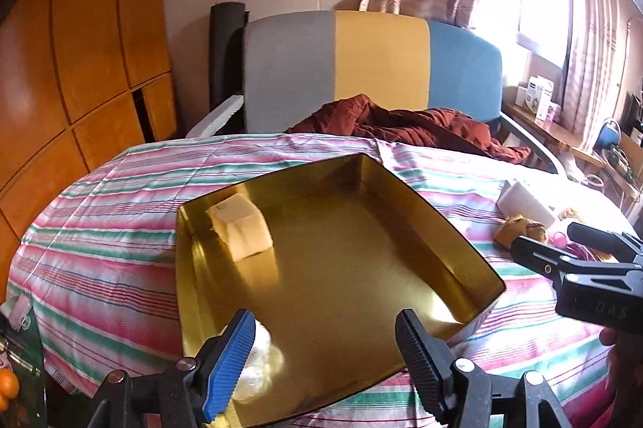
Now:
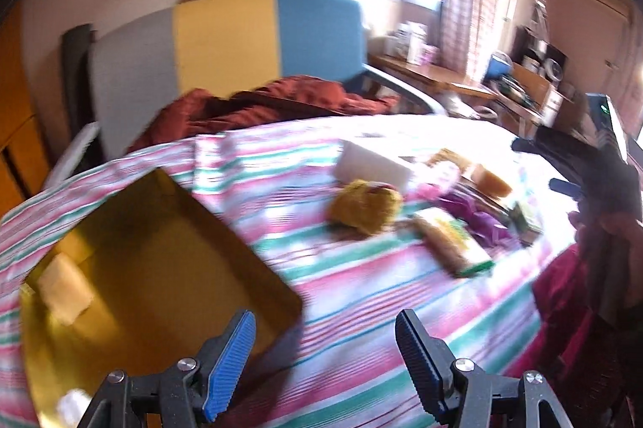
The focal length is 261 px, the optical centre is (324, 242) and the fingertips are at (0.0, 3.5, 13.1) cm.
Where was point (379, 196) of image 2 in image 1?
[537, 231]
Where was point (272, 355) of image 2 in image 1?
[467, 327]
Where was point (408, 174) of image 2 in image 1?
[551, 221]
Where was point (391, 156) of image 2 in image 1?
[543, 204]
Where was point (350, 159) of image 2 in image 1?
[516, 198]
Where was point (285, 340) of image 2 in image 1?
[478, 317]
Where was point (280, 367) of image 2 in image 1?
[462, 339]
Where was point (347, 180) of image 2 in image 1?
[509, 213]
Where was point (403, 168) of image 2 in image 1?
[550, 216]
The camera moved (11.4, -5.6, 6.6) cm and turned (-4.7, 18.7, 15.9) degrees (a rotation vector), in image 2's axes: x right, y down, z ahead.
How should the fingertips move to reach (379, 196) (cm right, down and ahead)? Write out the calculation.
Same point in image 1: (537, 231)
Lens distortion: too large to triangulate
Depth by eye ≈ 27.6 cm
Right of the camera ≈ 5.9 cm
Down from the camera ≈ -5.0 cm
Offset = (right, down, depth) - fingertips = (5.9, -5.0, 27.6) - (0.0, 3.5, 13.1) = (5.9, -8.5, 14.5) cm
If I closed now, would that point be between the fingertips? no
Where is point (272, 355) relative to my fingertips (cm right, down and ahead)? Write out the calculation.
Same point in image 1: (467, 327)
Lens distortion: too large to triangulate
Depth by eye ≈ 16.5 cm
Right of the camera ≈ -3.6 cm
Down from the camera ≈ 7.7 cm
Offset = (right, down, depth) - fingertips = (-3.6, 7.7, 16.5) - (0.0, 3.5, 13.1) = (-3.6, 4.2, 3.4) cm
If I closed now, would that point be between the fingertips? no
